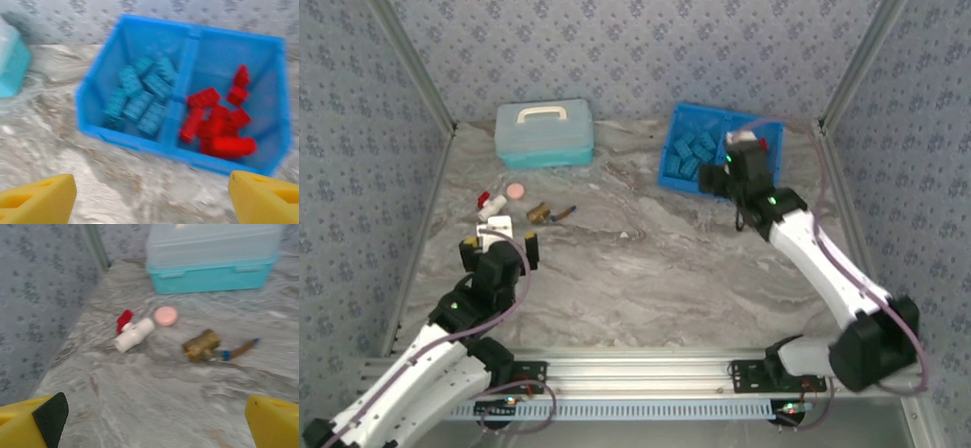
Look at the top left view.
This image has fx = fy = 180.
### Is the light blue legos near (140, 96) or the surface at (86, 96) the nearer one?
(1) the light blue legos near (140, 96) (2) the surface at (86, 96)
(2)

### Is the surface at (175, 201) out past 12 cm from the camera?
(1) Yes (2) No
(1)

